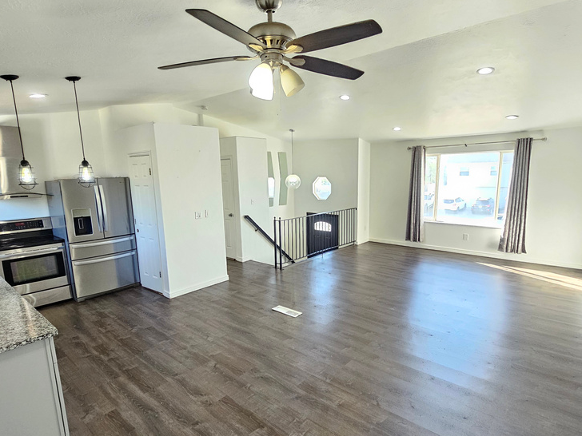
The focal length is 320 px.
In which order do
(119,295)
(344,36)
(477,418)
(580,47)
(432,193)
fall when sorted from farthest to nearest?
1. (432,193)
2. (119,295)
3. (580,47)
4. (477,418)
5. (344,36)

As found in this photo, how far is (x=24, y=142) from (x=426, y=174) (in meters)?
6.95

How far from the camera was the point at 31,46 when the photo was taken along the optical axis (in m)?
2.26

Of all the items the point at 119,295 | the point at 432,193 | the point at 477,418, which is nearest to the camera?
the point at 477,418

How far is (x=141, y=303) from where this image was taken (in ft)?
14.4

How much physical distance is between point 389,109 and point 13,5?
14.0 ft

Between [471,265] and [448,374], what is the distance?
373 cm

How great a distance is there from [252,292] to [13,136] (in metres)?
3.69

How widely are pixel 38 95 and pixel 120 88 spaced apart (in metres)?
0.83

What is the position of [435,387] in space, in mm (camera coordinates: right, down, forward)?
(1145, 1350, 2506)

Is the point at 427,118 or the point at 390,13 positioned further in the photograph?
the point at 427,118

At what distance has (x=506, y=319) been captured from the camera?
12.1ft

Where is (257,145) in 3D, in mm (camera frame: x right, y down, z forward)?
(-648, -1418, 6516)

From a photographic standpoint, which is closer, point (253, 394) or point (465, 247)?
point (253, 394)

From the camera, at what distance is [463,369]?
2.74 m

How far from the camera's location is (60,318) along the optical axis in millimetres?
3936

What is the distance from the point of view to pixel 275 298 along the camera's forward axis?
4.44 meters

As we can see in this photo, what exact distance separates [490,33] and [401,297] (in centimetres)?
311

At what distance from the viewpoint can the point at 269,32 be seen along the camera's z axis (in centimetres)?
175

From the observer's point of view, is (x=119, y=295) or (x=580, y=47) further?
(x=119, y=295)

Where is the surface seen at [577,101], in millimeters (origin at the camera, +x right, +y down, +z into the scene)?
(3507, -1420, 3976)

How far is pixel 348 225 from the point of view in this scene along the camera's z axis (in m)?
7.66

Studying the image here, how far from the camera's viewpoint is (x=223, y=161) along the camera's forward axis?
634 cm
